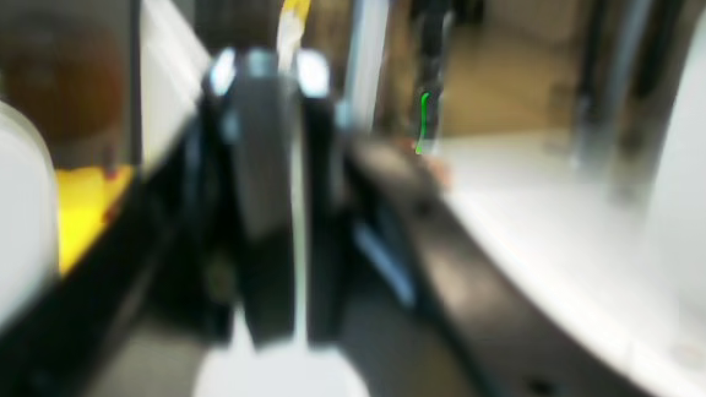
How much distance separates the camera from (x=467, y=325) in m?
0.067

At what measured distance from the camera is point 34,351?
0.200 ft

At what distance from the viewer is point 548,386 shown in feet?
0.199

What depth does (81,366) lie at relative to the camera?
0.199 ft

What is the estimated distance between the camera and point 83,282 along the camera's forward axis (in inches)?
2.79

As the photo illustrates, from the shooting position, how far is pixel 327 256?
99 mm

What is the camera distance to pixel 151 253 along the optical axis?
0.076m
